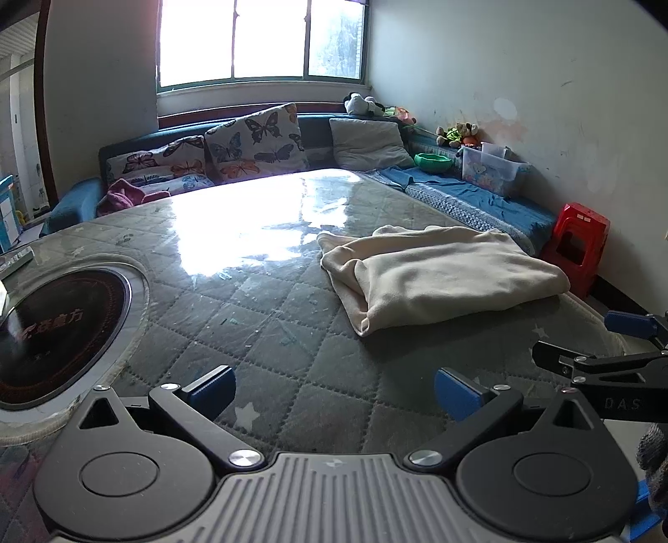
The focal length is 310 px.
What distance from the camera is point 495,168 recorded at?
1.670 meters

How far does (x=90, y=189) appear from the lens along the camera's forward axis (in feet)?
3.649

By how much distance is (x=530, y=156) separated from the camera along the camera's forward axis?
64.07 inches

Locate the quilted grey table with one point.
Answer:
(267, 301)

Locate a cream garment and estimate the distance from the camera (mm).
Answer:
[442,275], 295 mm

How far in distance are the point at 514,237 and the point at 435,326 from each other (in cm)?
129.0

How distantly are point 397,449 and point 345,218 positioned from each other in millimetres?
355

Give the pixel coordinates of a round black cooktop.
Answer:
(54, 326)

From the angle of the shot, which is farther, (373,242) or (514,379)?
(373,242)

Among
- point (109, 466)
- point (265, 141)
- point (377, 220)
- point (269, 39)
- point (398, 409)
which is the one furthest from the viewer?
point (269, 39)

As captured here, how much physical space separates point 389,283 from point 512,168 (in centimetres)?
185.3

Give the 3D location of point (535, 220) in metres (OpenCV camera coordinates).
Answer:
(1.080, -0.391, 1.397)

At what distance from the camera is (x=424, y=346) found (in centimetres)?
24.9

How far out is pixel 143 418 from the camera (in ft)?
0.266

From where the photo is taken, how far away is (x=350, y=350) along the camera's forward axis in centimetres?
24.3

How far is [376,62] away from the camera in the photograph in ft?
8.086

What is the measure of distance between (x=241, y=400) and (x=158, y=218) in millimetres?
400

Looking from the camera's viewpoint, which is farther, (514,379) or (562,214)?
(562,214)

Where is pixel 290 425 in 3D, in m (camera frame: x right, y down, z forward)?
(-0.029, 0.085, 0.186)

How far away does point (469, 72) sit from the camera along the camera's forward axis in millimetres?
1736
